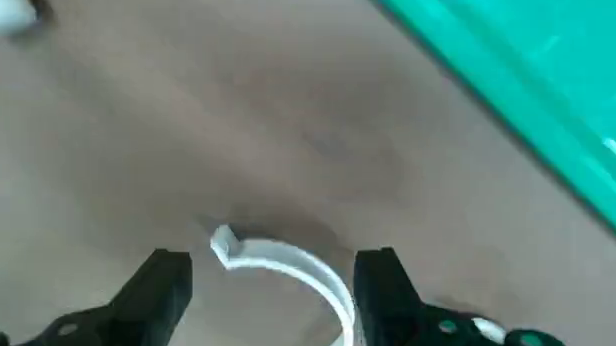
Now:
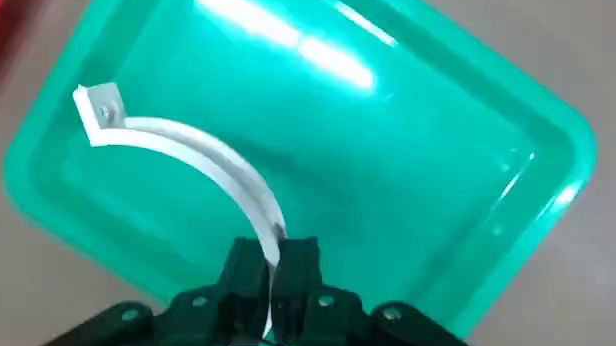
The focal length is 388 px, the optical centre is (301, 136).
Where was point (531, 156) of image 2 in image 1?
out of view
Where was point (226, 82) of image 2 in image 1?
out of view
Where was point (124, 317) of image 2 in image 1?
on the gripper
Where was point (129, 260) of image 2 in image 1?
[463, 31]
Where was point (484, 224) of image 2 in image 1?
out of view
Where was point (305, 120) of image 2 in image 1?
out of view
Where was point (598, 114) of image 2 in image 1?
out of view
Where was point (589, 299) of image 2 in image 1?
out of view
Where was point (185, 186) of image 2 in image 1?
out of view
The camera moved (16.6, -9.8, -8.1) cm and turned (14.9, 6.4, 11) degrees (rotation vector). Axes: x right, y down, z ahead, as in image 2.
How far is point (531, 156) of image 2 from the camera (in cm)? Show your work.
In image 1: out of view, so can't triangulate
Depth ~ 27.3 cm
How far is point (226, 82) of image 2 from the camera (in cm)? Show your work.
In image 1: out of view, so can't triangulate
Depth ~ 27.0 cm
